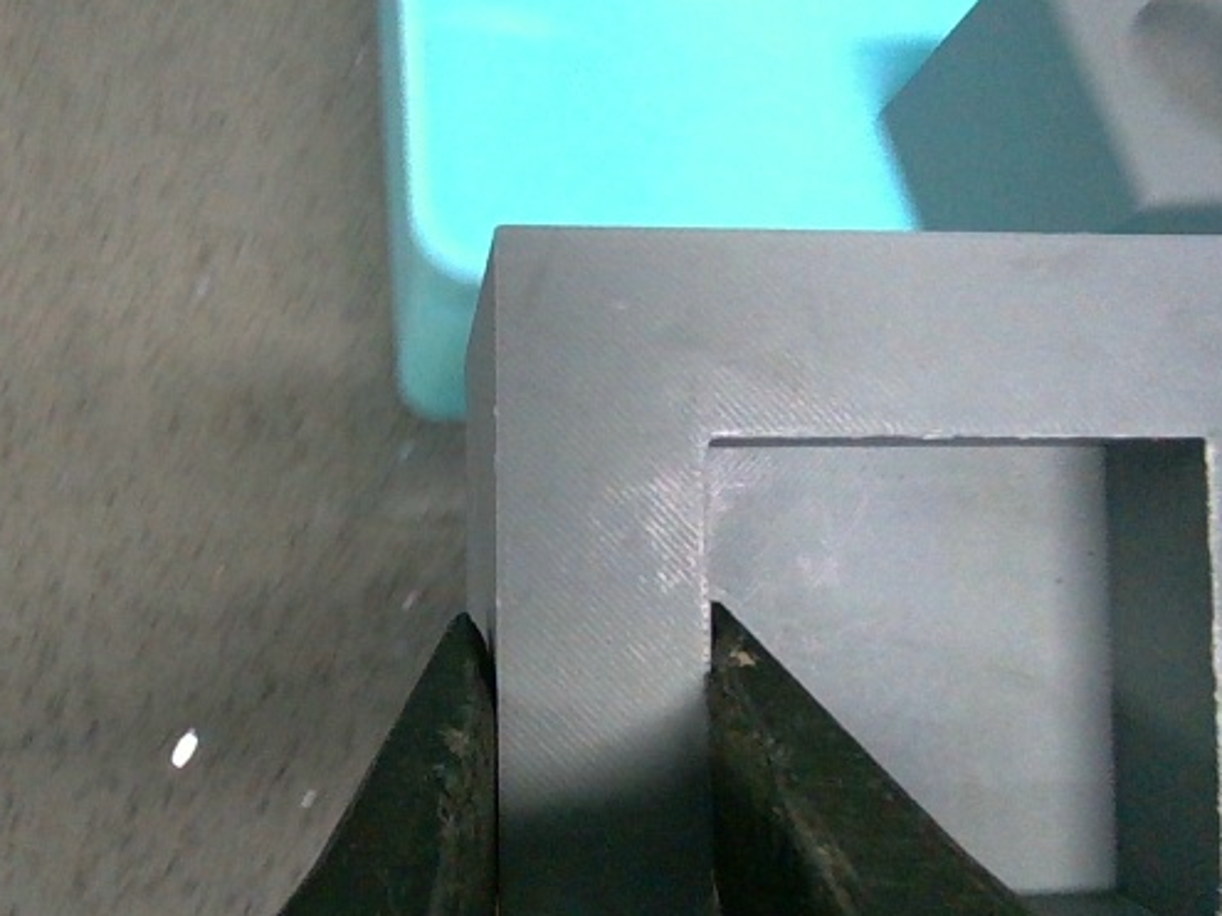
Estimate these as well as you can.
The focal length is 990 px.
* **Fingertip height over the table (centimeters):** 16
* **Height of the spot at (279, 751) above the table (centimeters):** 0
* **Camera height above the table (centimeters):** 26
